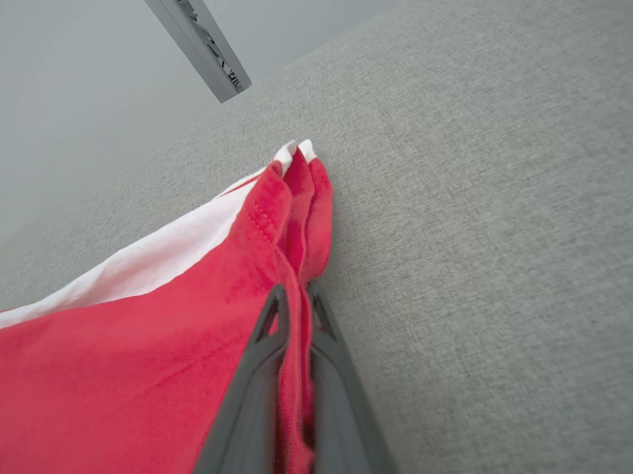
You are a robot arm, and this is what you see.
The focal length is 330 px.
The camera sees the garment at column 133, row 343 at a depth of 0.139 m.
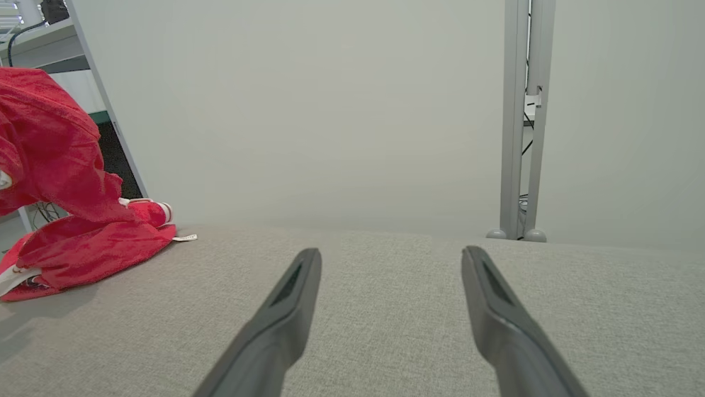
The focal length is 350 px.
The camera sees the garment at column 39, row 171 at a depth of 0.377 m.
